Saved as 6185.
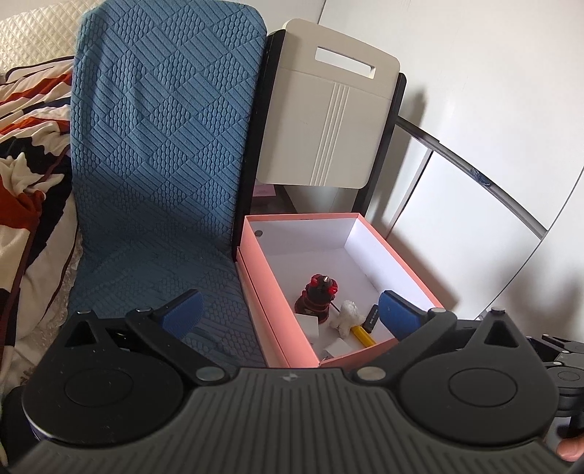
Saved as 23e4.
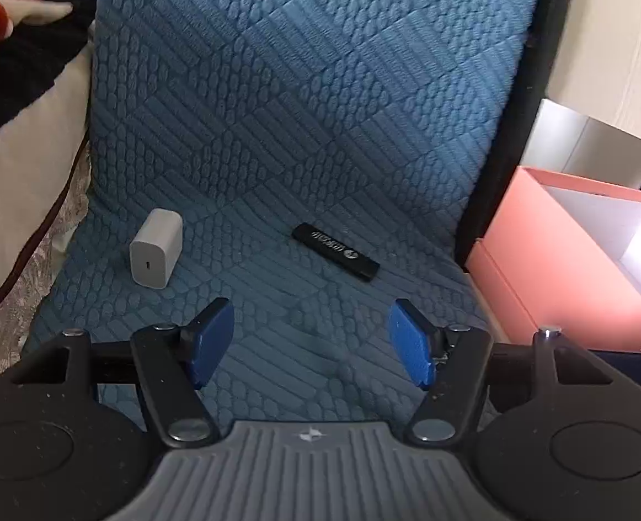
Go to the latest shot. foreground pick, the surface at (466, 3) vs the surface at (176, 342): The surface at (176, 342)
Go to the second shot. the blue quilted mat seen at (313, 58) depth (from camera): 11.7 inches
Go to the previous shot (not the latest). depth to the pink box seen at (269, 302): 17.9 inches
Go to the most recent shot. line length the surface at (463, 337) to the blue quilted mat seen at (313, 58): 10.7 inches
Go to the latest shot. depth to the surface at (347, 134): 13.7 inches
